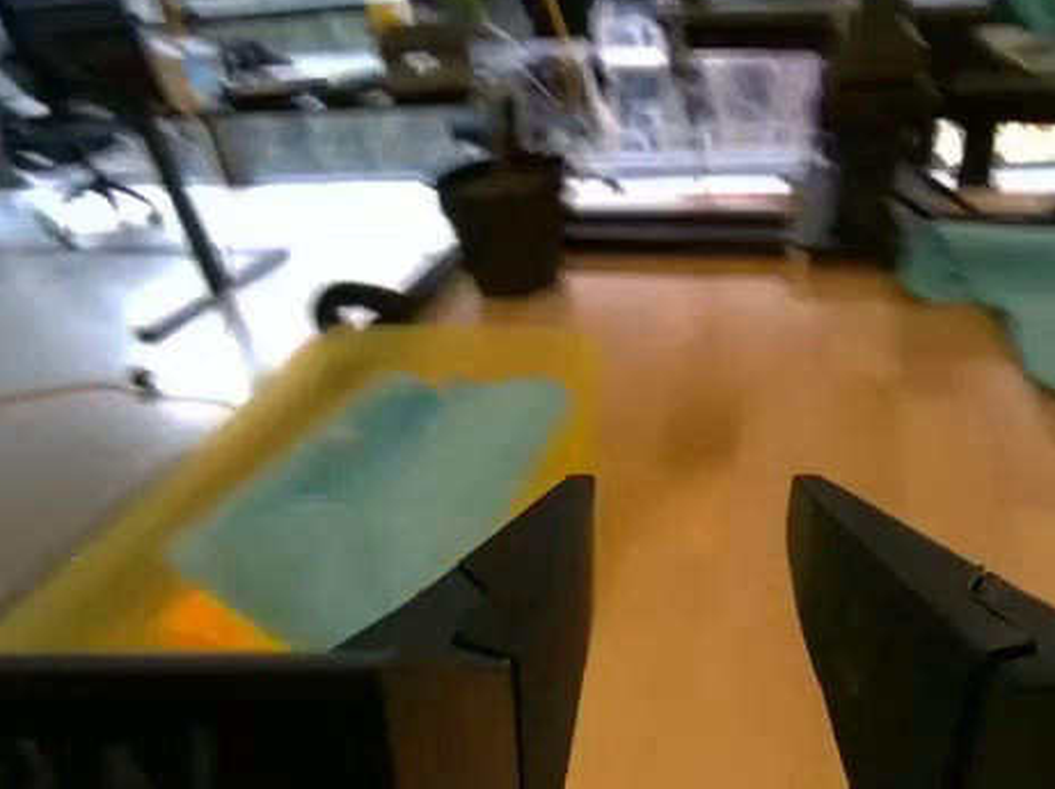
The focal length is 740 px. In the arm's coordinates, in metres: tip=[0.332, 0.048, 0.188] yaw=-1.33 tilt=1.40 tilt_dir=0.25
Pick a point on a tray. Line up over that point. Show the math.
Tray: at (83, 586)
Where the gripper would land: below the image
Error right in the image ≈ -0.254 m
Error up in the image ≈ 0.147 m
Image right, in the arm's axes = (cos(yaw), sin(yaw)) = (cos(-1.33), sin(-1.33)) = (0.238, -0.971)
Image up, in the arm's axes = (-sin(yaw), cos(yaw)) = (0.971, 0.238)
Move = error right * image right + error up * image up = -0.254 * (0.238, -0.971) + 0.147 * (0.971, 0.238) = (0.082, 0.282) m
Goal = tip + move = (0.332, 0.048) + (0.082, 0.282) = (0.414, 0.330) m
Length of the move = sqrt(0.082^2 + 0.282^2) = 0.294 m
Lined up to begin with (within 0.02 m)? 0.294 >= 0.02, so no
